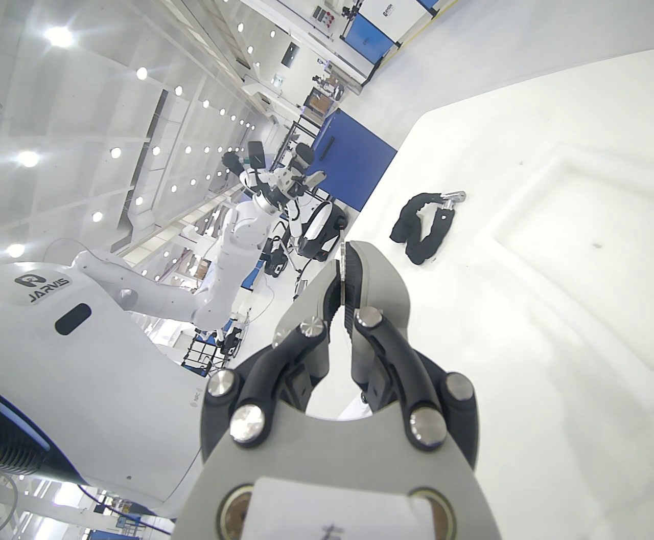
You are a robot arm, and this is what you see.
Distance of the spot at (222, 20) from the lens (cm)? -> Around 471.2 cm.
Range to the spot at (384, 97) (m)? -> Around 3.724 m.
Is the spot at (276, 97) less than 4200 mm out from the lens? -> No.
